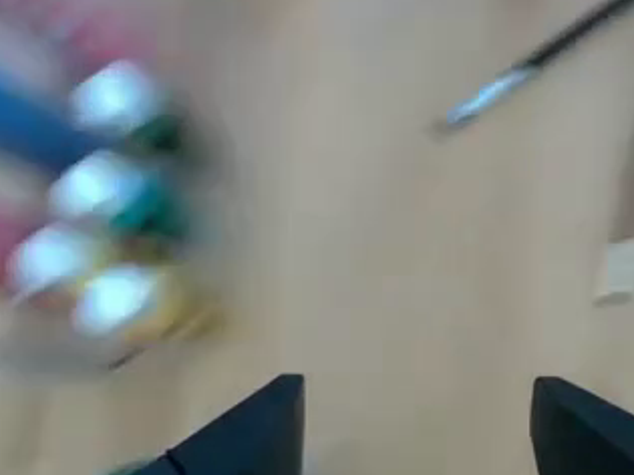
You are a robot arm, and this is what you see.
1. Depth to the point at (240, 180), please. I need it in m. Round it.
0.42
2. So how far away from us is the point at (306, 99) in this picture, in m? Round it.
0.42
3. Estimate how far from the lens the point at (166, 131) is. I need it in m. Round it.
0.36
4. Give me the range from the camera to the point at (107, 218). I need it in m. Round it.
0.34
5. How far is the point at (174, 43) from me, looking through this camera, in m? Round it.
0.45
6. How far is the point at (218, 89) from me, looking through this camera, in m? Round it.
0.44
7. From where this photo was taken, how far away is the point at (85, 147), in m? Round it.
0.42
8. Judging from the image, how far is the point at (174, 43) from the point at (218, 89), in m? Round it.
0.05
